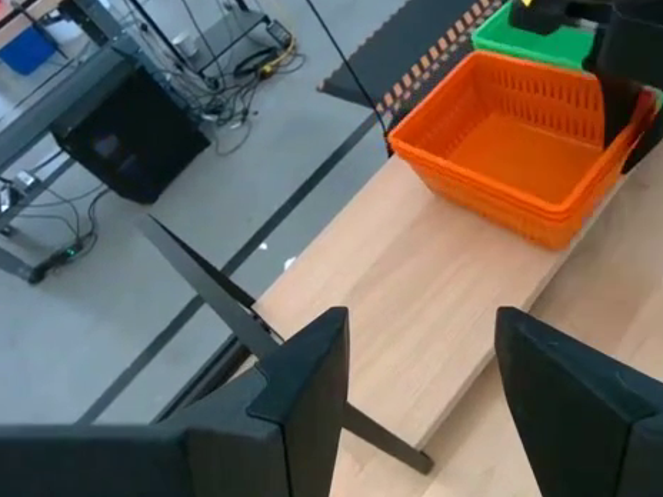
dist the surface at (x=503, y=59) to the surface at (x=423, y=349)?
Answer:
About 0.24 metres
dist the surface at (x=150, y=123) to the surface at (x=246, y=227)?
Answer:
About 0.73 metres
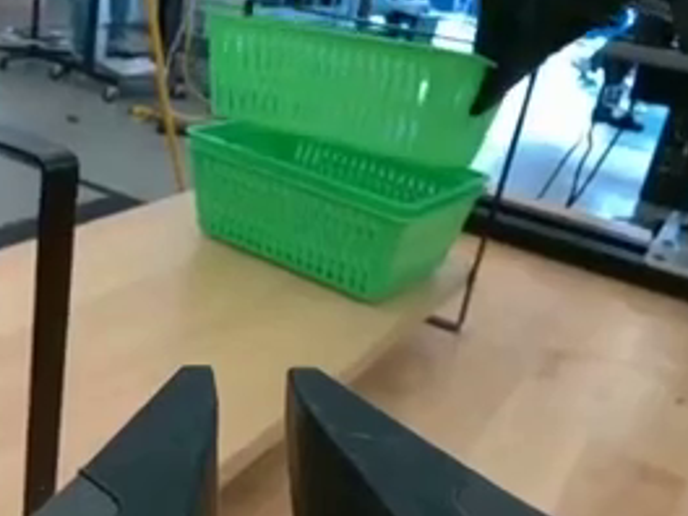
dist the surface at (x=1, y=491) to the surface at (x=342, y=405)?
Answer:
About 0.22 metres
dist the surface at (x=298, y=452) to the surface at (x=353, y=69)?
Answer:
About 0.44 metres
